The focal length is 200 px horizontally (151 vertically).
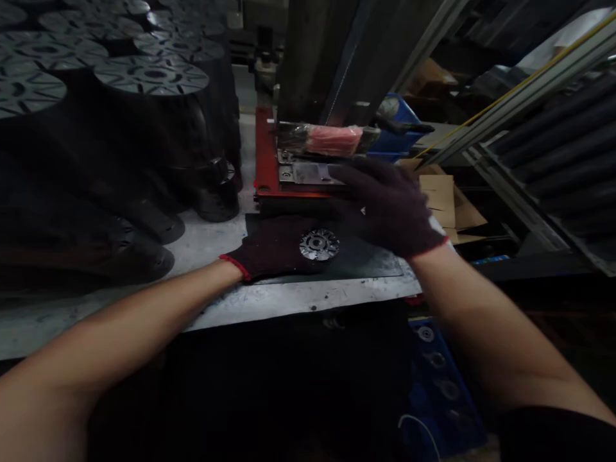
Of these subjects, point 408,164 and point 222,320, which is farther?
point 408,164

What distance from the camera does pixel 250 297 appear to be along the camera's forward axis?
0.963ft

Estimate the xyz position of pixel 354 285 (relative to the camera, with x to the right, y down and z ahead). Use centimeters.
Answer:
(7.6, 12.0, 33.8)

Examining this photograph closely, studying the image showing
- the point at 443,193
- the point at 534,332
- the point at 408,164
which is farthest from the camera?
the point at 408,164

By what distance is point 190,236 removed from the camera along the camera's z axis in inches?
12.70

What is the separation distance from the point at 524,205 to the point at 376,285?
63.2cm

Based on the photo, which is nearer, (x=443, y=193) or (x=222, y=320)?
(x=222, y=320)

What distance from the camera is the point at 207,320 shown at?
0.872ft

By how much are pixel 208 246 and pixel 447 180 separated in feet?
2.473

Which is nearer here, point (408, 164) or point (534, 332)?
point (534, 332)

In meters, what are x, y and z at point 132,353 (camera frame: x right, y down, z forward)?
(-0.186, 0.172, 0.200)

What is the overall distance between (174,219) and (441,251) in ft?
1.189

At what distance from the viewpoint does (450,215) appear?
0.651 meters

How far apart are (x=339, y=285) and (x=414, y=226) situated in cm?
17.6

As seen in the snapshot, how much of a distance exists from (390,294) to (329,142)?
321 millimetres

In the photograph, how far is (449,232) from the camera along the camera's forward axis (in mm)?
601

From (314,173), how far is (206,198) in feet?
0.516

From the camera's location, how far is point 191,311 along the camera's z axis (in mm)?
235

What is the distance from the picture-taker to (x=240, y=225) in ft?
1.162

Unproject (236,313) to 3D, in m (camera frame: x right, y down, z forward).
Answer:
(-0.102, 0.154, 0.277)

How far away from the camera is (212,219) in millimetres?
338

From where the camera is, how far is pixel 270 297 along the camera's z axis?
11.75 inches

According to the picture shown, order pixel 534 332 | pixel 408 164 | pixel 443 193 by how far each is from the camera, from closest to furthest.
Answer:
pixel 534 332
pixel 443 193
pixel 408 164
